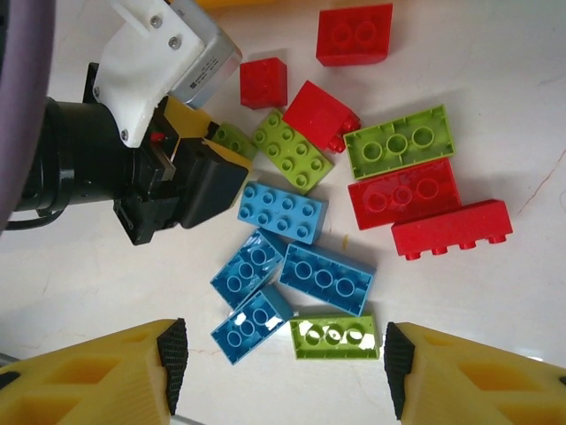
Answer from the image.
> The arm nudges the green lego at (x=416, y=139) directly toward the blue lego at (x=294, y=216). In which image direction does the green lego at (x=416, y=139) move, right or left?
left
> Which direction, left or right as seen in the image, should the blue brick at (x=266, y=312) be nudged to get it farther from the green lego at (x=416, y=139)?
left
> If a banner gradually covered the image from the top down, which of the green lego at (x=416, y=139) or the blue lego at (x=294, y=216) would be hidden first?
the green lego
> Which would survive longer if the image were gradually cropped from the right: the red lego at (x=355, y=34) or the blue brick at (x=266, y=312)?
the blue brick
